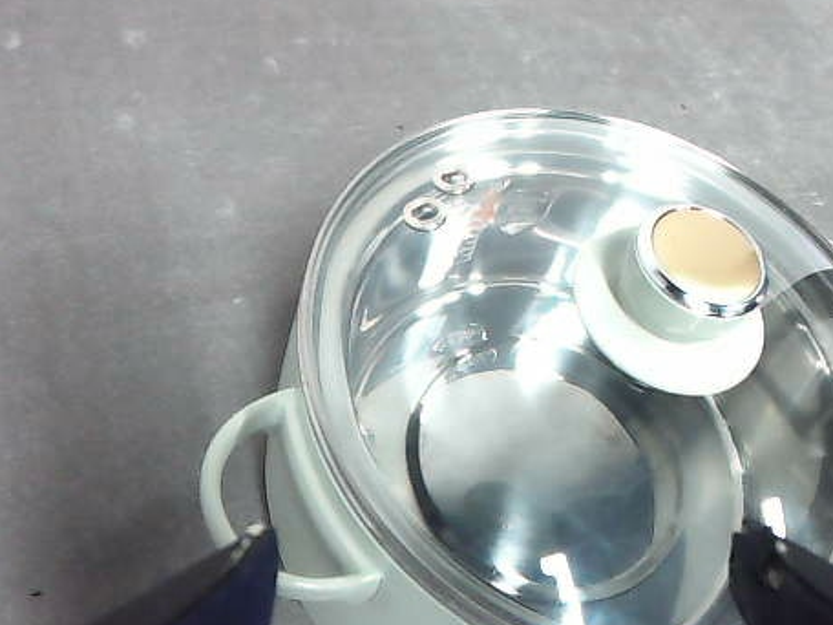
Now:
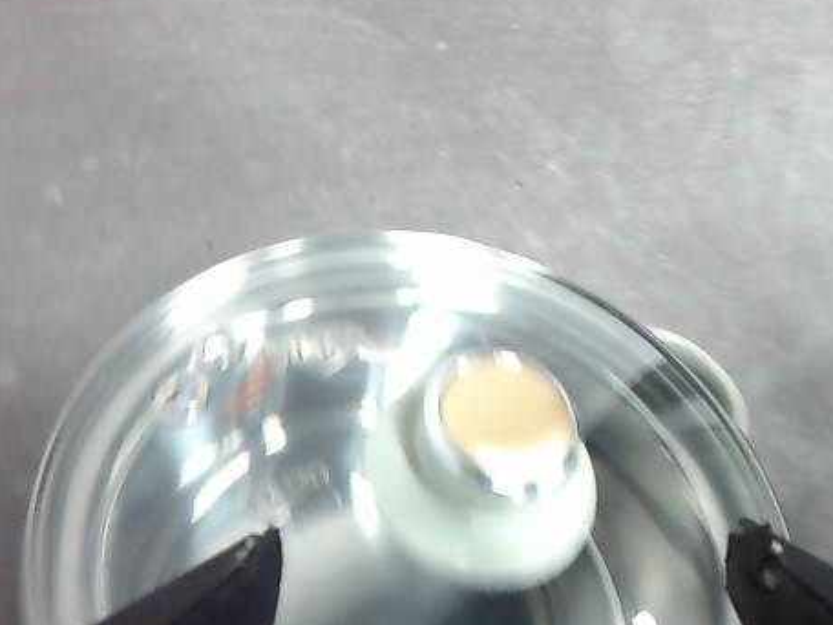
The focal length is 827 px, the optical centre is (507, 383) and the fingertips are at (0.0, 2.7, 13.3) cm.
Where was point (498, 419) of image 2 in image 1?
[697, 257]
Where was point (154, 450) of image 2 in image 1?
[397, 258]
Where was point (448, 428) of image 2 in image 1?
[656, 253]
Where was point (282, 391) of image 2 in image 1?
[492, 242]
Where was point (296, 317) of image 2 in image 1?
[525, 172]
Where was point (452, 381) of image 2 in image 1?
[665, 217]
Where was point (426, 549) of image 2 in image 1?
[617, 354]
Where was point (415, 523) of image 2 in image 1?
[610, 333]
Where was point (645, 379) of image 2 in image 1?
[806, 277]
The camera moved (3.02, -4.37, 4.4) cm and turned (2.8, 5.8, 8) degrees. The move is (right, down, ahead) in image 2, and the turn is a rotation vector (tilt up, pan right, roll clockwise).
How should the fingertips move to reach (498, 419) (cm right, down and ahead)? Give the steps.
Match in image 1: (697, 257)
Lens distortion: small
Without the rotation = (697, 257) rotated by (-2.8, -5.8, -8) degrees = (594, 281)
Disparity in y = 281 - 419 = -138 px
Pixels from centre = 281 - 383 = -102 px
Depth = (focal length · move down - pixels from centre · move ahead) / disparity = (827 · (-4.37) - (-102) · 4.4) / (-138) = (-3613.99 - (-448.8)) / (-138) = -3165.19 / (-138) = 22.9 cm
Right of the camera = (x - centre x) · depth / focal length = (498 - 507) · 22.9 / 827 = -0.2 cm
Down from the camera = (y - centre y) · depth / focal length = (419 - 383) · 22.9 / 827 = 1.0 cm
Offset = (right, down, depth) - fingertips = (-0.2, 1.0, 22.9) - (0.0, 2.7, 13.3) = (-0.2, -1.7, 9.6) cm
Between the fingers? no
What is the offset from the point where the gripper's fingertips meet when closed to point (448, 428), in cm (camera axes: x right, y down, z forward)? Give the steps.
Match in image 1: (656, 253)
Lens distortion: small
Without the rotation = (656, 253) rotated by (-2.8, -5.8, -8) degrees = (554, 282)
Disparity in y = 282 - 428 = -146 px
Pixels from centre = 282 - 383 = -101 px
Depth = (focal length · move down - pixels from centre · move ahead) / disparity = (827 · (-4.37) - (-101) · 4.4) / (-146) = (-3613.99 - (-444.4)) / (-146) = -3169.59 / (-146) = 21.7 cm
Right of the camera = (x - centre x) · depth / focal length = (448 - 507) · 21.7 / 827 = -1.5 cm
Down from the camera = (y - centre y) · depth / focal length = (428 - 383) · 21.7 / 827 = 1.2 cm
Offset = (right, down, depth) - fingertips = (-1.5, 1.2, 21.7) - (0.0, 2.7, 13.3) = (-1.5, -1.5, 8.4) cm
Between the fingers? no
